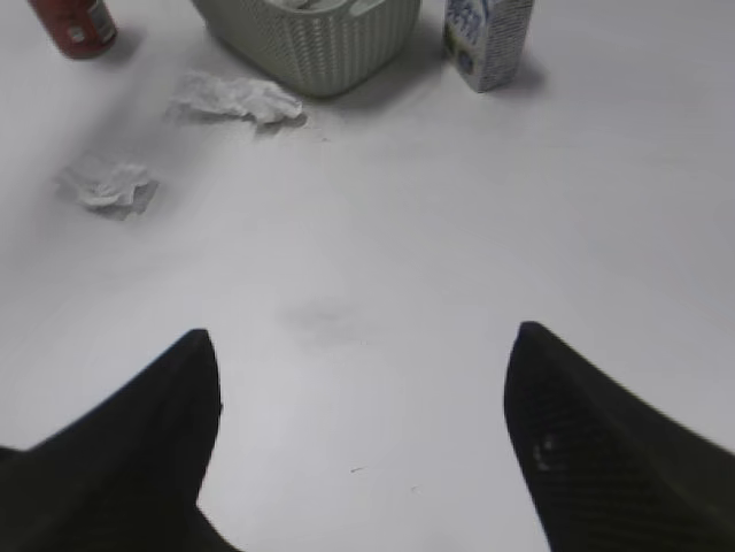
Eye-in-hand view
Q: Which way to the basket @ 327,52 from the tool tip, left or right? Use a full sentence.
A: In the photo, the basket @ 327,52 is found to the left of the gripper.
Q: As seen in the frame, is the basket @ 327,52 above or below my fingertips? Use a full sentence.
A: The basket @ 327,52 appears above the fingertips in the frame.
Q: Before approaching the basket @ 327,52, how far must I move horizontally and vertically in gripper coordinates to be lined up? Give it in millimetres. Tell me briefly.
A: Go 20 millimetres to the left and 37 millimetres up.
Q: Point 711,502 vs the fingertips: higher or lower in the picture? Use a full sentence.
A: Point 711,502 is lower in the picture.
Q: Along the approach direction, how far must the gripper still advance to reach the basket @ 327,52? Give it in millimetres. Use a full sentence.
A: Counting only the direction the gripper points, the basket @ 327,52 is ahead of the jaw tips by 335 millimetres.
